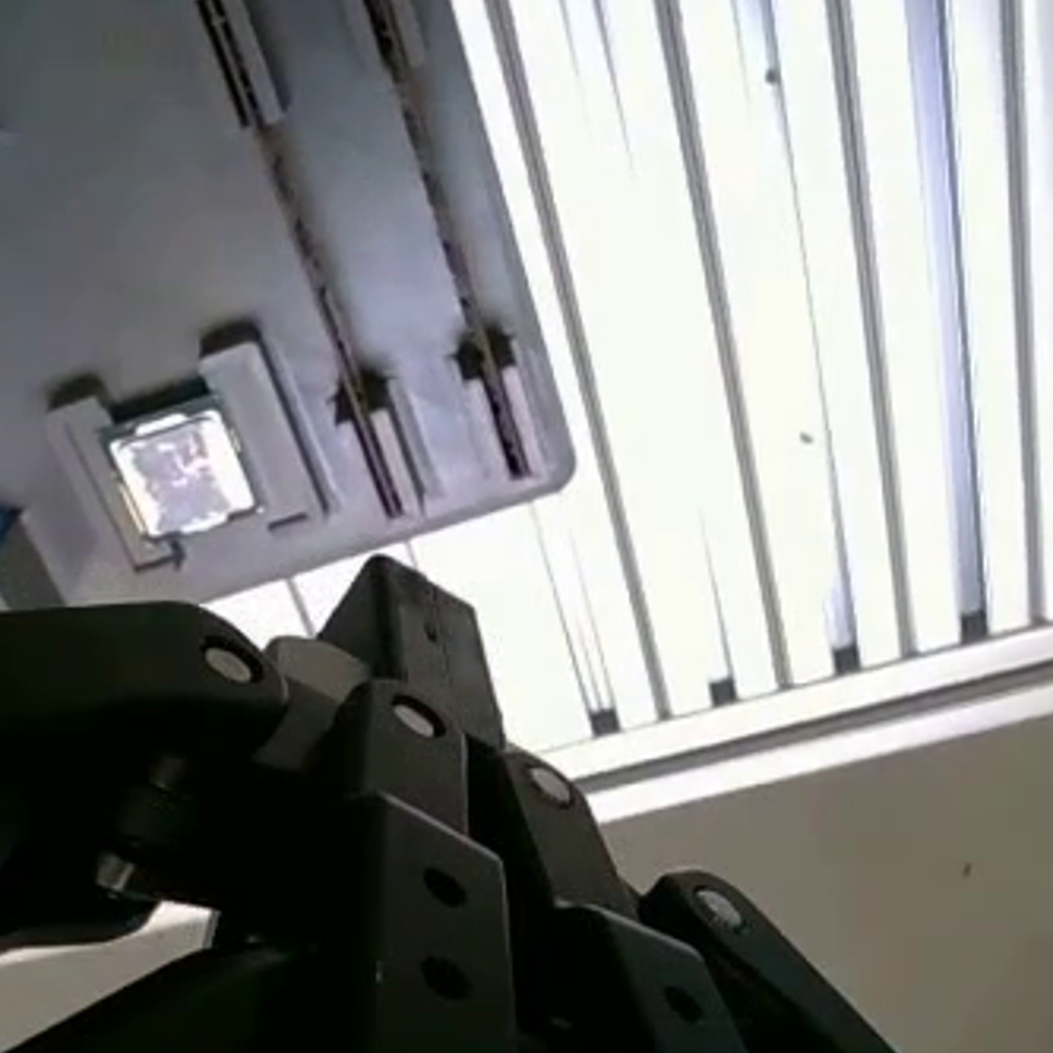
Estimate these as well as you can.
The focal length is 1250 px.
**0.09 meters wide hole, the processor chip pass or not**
Yes.

